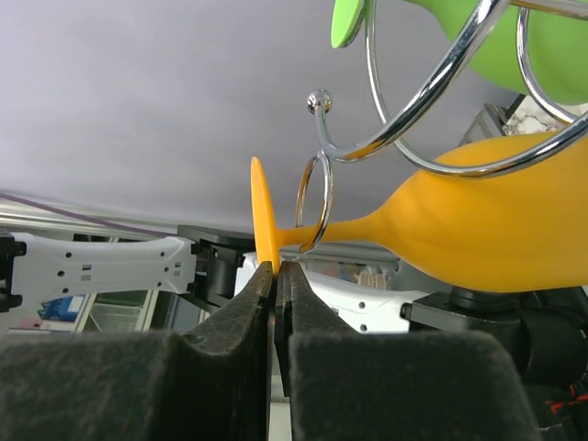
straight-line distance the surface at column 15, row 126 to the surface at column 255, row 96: 0.324 m
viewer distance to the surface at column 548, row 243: 0.158 m
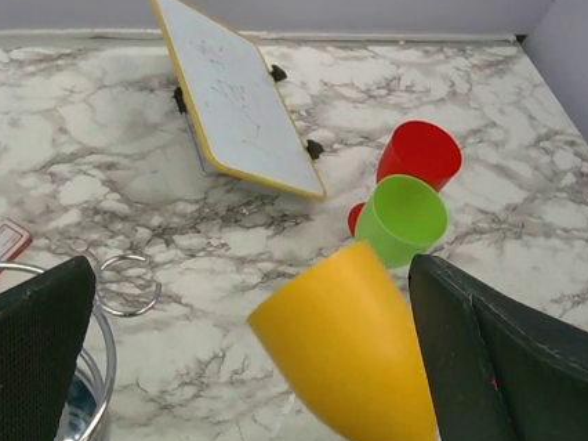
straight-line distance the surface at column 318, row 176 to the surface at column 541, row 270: 0.346 m
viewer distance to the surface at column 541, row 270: 0.773 m
